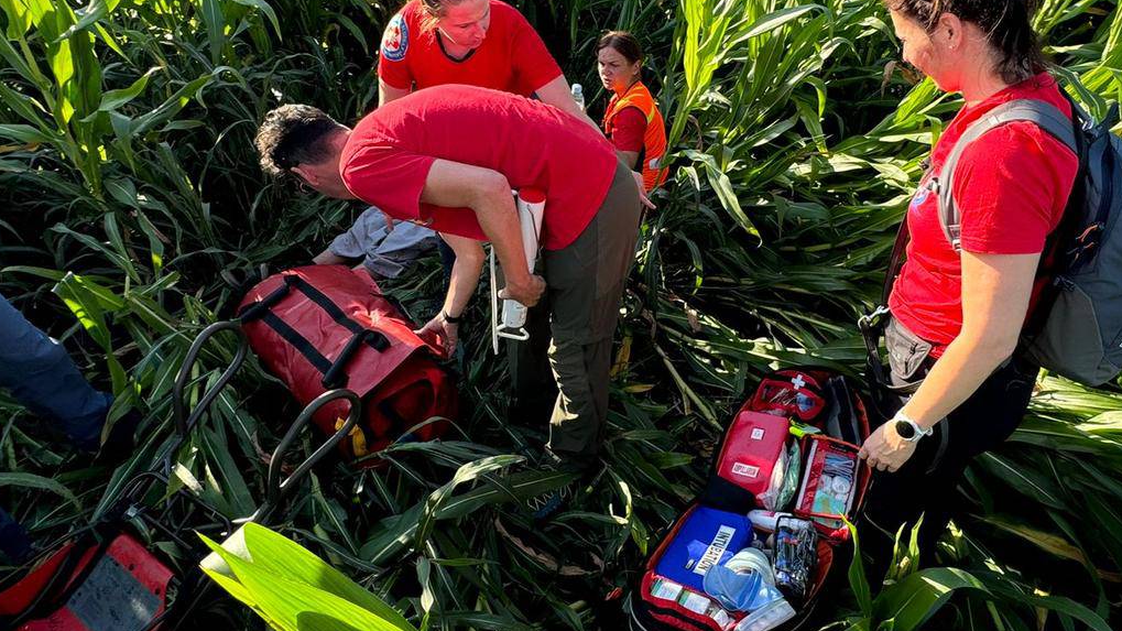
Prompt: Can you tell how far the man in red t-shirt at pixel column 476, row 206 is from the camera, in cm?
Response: 176.5 cm

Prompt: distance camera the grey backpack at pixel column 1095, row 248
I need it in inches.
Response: 51.8 in

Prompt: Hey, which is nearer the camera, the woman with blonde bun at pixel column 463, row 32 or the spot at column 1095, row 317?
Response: the spot at column 1095, row 317

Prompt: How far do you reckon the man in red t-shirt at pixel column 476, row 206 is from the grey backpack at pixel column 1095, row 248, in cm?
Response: 108.3 cm

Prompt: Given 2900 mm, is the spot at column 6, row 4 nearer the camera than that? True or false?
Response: true

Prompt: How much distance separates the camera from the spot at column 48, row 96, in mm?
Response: 1926 mm

